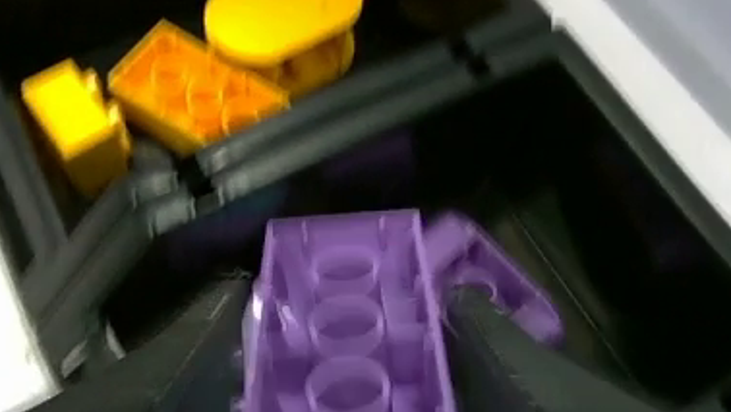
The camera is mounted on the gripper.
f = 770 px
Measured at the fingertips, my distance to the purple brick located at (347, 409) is 1.1 in.
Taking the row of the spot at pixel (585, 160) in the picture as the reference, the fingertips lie below it.
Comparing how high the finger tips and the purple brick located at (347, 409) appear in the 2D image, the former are higher.
